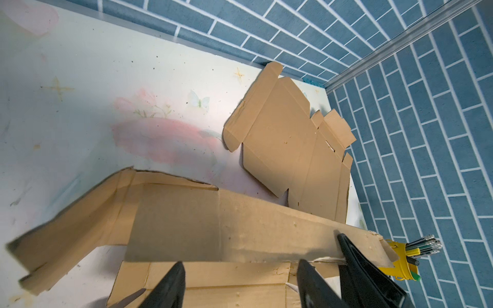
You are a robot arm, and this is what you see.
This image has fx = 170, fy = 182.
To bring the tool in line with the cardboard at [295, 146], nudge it right.
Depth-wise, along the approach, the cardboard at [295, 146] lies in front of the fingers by 39.4 centimetres.
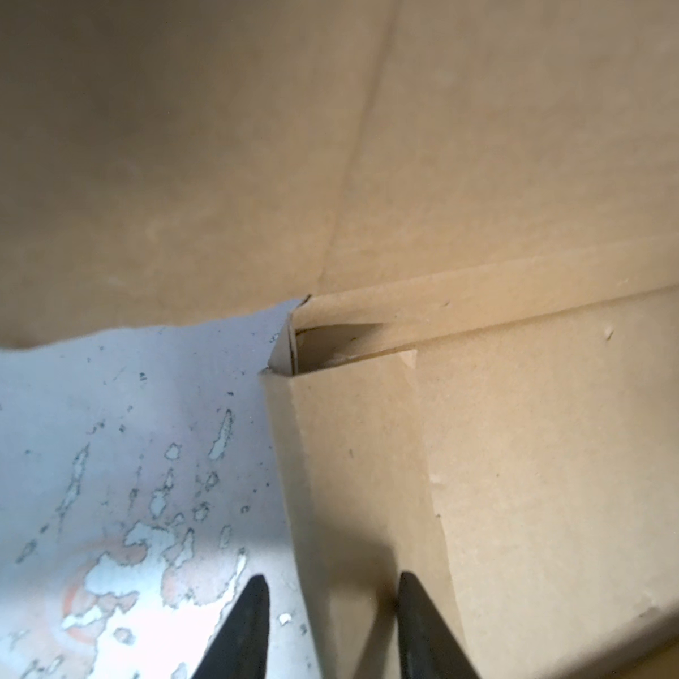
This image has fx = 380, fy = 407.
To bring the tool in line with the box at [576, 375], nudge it right.
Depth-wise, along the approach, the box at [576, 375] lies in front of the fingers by 7.7 centimetres.
